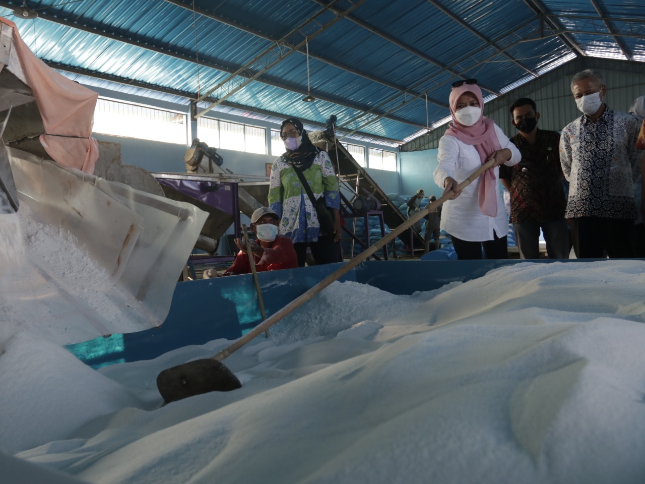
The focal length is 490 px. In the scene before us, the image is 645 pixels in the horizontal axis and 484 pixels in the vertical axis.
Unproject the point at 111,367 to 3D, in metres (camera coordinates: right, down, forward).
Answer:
(-0.72, 0.43, 1.69)

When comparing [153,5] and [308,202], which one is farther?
[153,5]

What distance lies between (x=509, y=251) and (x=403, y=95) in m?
8.79

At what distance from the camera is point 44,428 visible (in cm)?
109

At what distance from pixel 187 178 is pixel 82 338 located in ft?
8.27

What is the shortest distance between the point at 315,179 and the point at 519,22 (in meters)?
10.5

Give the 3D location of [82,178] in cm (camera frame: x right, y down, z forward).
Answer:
(-95, -25, 196)

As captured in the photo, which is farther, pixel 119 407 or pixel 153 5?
pixel 153 5

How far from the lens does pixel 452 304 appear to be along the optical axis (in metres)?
1.82

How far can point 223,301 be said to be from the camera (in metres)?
2.10

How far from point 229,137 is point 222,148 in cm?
43

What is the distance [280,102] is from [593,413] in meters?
10.8

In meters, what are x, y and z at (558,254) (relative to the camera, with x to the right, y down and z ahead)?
(1.16, 0.06, 2.43)

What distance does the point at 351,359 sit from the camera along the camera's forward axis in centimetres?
97

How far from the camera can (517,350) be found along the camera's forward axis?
2.65 ft

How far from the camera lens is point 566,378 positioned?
637mm

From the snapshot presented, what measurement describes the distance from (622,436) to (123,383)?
4.65 feet

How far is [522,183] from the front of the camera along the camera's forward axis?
238cm

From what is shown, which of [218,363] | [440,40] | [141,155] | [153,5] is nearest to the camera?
[218,363]

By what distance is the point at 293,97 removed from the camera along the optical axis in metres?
10.8

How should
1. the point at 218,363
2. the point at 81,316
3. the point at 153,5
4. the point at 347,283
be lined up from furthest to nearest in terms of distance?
the point at 153,5 > the point at 347,283 > the point at 81,316 > the point at 218,363

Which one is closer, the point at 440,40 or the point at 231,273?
the point at 231,273

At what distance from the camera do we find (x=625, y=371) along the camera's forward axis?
0.67 m
